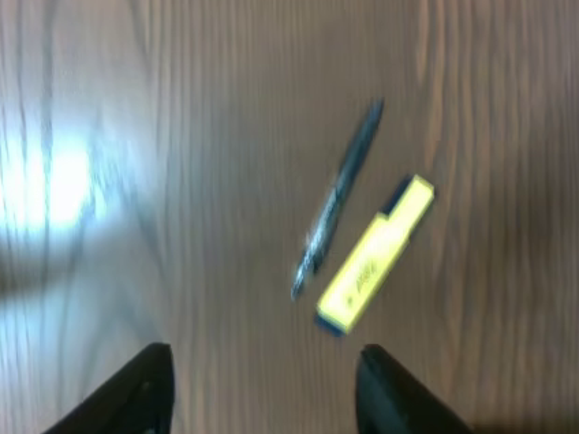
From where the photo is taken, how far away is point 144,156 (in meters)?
0.293

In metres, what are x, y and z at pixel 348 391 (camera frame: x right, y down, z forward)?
(0.041, 0.121, 0.312)

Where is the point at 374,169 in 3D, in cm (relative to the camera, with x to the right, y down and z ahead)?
(5.7, -3.2, 30.6)

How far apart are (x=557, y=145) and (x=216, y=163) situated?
0.236m

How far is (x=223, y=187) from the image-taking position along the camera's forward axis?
11.75 inches

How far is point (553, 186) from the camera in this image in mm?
318

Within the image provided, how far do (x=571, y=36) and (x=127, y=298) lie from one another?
35.4cm

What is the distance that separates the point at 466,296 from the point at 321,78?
0.181 meters

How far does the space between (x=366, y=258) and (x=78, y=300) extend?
0.197 metres

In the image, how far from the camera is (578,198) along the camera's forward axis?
0.320m

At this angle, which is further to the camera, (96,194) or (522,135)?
(522,135)

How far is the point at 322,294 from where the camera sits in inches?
12.10

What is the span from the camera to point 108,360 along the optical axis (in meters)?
0.297

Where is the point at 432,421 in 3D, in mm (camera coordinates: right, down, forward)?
(20, 29, 65)

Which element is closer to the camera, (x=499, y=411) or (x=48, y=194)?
(x=48, y=194)

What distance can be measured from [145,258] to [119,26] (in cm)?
15.7

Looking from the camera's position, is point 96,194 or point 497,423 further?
point 497,423

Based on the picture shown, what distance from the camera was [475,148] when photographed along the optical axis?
31.2cm

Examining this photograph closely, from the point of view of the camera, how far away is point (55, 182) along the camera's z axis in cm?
28.9

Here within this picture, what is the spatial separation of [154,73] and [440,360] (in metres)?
0.279

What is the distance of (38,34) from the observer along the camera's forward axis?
0.284 m
